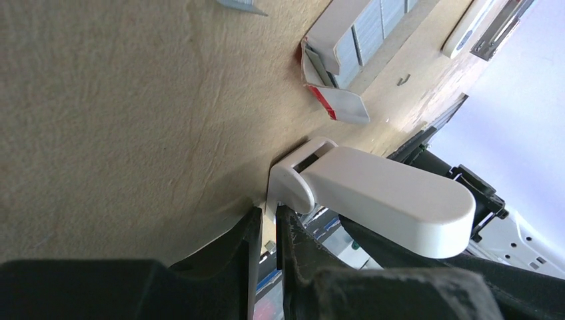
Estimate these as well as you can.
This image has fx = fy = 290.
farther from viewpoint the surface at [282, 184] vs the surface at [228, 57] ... the surface at [282, 184]
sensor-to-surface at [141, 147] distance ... 0.068 m
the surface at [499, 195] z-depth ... 0.665 m
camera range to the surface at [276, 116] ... 0.104 m
